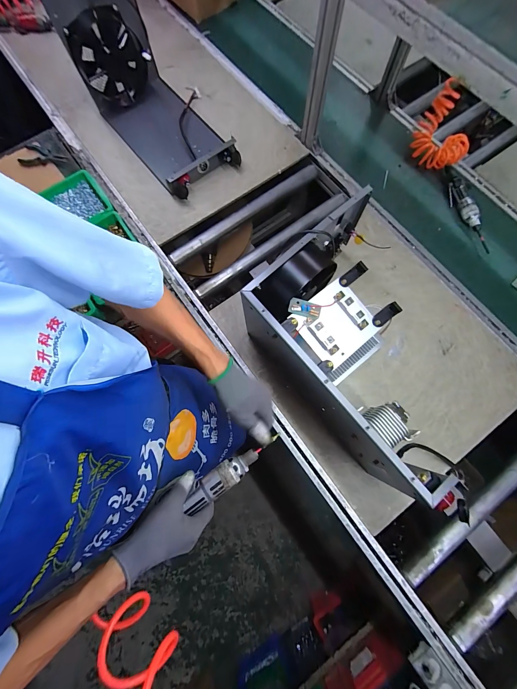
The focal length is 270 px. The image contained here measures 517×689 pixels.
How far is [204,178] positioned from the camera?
899 millimetres

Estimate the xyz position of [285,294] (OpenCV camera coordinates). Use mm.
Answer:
(54, -101, 548)

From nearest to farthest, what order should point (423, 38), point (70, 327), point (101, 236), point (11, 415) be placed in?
point (11, 415)
point (70, 327)
point (101, 236)
point (423, 38)

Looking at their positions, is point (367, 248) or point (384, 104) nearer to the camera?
point (367, 248)

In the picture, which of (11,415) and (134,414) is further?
(134,414)

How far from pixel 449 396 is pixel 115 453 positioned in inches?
30.58

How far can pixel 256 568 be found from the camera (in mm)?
1253

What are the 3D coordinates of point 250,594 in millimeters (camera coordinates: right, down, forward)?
(-36, 1128, 1230)

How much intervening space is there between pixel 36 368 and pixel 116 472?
0.157 meters

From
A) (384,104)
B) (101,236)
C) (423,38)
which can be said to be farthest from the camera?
(384,104)

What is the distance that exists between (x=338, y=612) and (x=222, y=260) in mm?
1476

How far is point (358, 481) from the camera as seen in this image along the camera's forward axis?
0.664 m

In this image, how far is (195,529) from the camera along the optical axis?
41.3 centimetres

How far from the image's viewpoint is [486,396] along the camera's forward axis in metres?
0.708

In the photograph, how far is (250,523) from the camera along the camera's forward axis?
1298 millimetres

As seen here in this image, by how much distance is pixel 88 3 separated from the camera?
0.762m

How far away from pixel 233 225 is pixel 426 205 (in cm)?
60.9

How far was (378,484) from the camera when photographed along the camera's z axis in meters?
0.651

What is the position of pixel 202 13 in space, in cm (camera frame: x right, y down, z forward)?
(-21.6, -128.3, 105.8)

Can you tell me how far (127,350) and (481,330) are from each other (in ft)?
2.860

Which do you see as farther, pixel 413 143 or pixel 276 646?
pixel 276 646

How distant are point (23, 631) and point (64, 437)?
0.960 ft

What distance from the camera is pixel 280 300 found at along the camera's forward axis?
55.1cm
